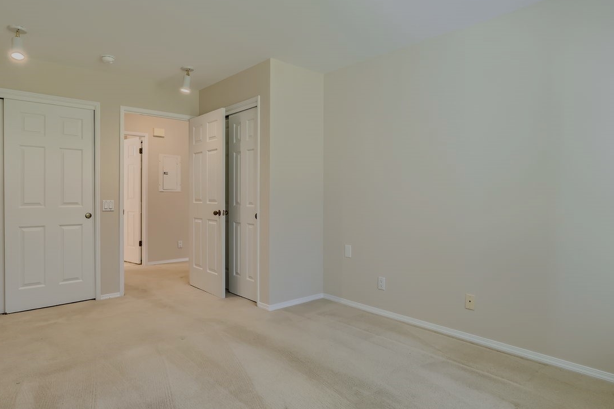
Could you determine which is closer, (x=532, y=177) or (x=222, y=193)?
(x=532, y=177)

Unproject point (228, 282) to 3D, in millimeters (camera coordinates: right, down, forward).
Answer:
(-903, 886, 4382)

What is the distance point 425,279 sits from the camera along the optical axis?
3.26 m

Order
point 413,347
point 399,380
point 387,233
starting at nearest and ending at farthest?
point 399,380, point 413,347, point 387,233

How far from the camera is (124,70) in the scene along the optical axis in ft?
12.8

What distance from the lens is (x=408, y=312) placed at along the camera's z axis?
339 centimetres

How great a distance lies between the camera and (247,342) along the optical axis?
287cm

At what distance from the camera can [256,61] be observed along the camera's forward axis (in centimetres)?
369

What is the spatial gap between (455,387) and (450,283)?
97cm

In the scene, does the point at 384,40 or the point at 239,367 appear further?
the point at 384,40

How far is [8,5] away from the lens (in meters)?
2.51

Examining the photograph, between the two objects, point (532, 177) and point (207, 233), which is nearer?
point (532, 177)

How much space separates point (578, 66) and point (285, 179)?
2408 millimetres

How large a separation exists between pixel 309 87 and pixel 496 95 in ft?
5.97

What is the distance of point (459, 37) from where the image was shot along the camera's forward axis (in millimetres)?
3019

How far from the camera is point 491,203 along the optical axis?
2.87 metres

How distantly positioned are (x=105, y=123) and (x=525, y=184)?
12.7ft

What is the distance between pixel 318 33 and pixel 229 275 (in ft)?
8.94

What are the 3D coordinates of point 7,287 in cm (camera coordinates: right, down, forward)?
(-276, 76, 345)

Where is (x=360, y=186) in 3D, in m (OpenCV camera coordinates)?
(0.51, -0.18, 3.74)

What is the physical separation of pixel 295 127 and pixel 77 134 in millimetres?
2209

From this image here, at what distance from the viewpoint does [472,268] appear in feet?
9.78

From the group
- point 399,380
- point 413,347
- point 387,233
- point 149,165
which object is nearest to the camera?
point 399,380
